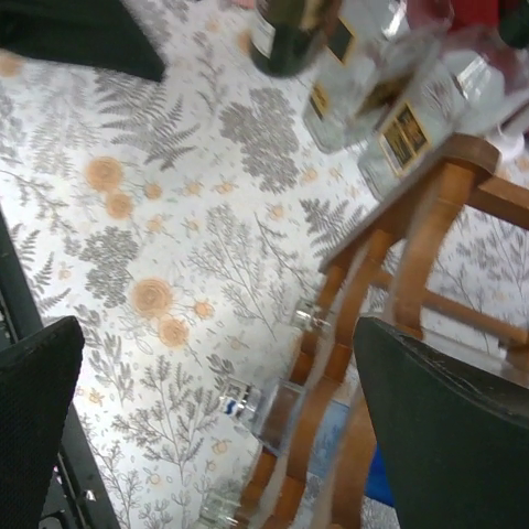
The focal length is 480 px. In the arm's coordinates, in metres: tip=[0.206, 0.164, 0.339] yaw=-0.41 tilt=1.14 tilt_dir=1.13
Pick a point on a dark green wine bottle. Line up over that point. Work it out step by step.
Dark green wine bottle: at (288, 24)
Where the gripper would land: (204, 375)
Gap right in the image: about 0.077 m
Gap up in the image: about 0.332 m
Image right, in the arm's axes = (cos(yaw), sin(yaw)) = (cos(-0.41), sin(-0.41)) = (0.917, -0.399)
Image up, in the arm's axes = (-sin(yaw), cos(yaw)) = (0.399, 0.917)
Move = gap right * image right + gap up * image up = 0.077 * (0.917, -0.399) + 0.332 * (0.399, 0.917) = (0.203, 0.274) m
Target = tip + move = (0.206, 0.164) + (0.203, 0.274) = (0.409, 0.438) m
Distance to move = sqrt(0.203^2 + 0.274^2) = 0.341 m
Lined up before the move (within 0.02 m)? 0.341 >= 0.02, so no
